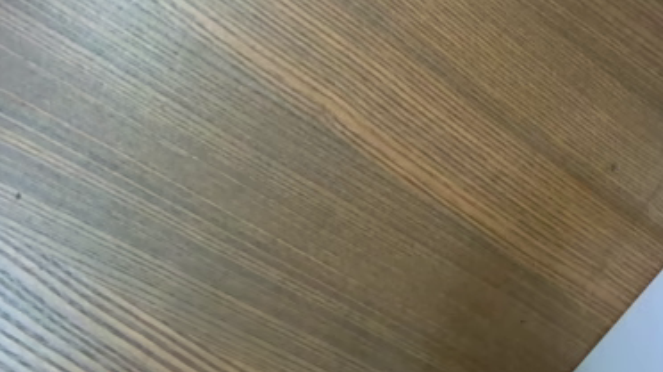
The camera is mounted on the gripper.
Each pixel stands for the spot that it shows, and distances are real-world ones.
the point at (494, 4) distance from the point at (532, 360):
7 inches.
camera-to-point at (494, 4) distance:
11 inches.
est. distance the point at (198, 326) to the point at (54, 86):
5 inches.
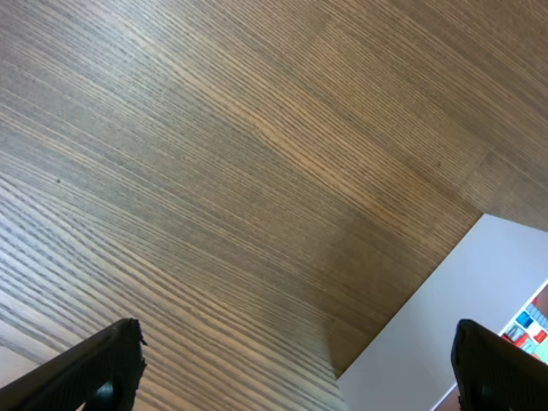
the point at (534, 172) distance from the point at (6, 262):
16 inches.
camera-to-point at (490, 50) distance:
11 inches.
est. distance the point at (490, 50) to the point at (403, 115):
3 inches.
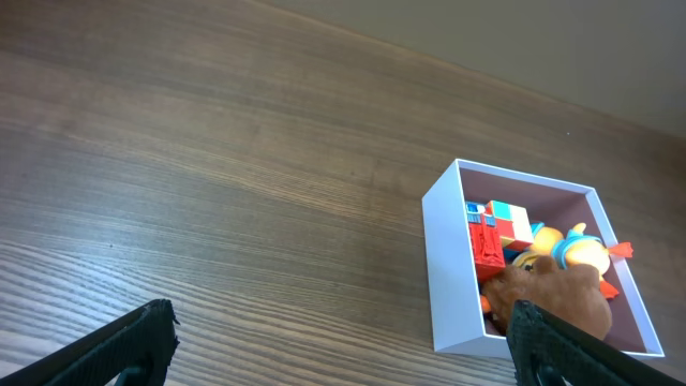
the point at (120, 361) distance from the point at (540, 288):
15 inches.
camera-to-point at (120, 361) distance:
3 inches.
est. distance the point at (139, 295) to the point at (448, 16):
23 inches.
